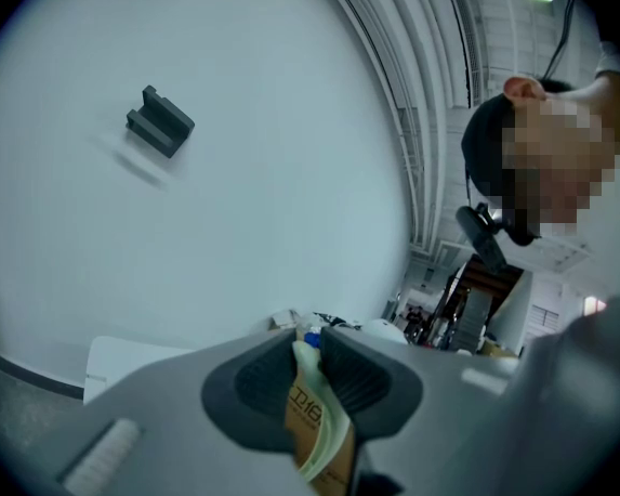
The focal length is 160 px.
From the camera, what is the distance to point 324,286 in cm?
110.6

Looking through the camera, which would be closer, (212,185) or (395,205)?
(212,185)

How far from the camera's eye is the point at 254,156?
0.544 m

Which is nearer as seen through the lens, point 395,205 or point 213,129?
point 213,129

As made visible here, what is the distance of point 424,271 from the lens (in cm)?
411.8

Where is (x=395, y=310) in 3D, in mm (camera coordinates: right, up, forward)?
(1872, -1355, 3237)

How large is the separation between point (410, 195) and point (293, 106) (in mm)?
2373

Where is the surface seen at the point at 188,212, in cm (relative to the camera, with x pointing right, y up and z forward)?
(-37.8, 11.1, 43.5)

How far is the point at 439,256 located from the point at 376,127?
11.613ft

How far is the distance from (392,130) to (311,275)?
1657 mm

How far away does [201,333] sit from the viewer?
1.765 feet

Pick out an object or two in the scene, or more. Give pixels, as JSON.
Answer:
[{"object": "handle", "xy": [321, 439]}]

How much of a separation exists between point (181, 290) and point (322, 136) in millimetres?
936

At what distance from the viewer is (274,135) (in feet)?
1.878

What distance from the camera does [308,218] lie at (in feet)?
2.732

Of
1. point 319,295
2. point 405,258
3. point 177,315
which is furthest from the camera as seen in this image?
point 405,258

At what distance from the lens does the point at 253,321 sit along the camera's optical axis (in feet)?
2.382

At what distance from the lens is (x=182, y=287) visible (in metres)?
0.461
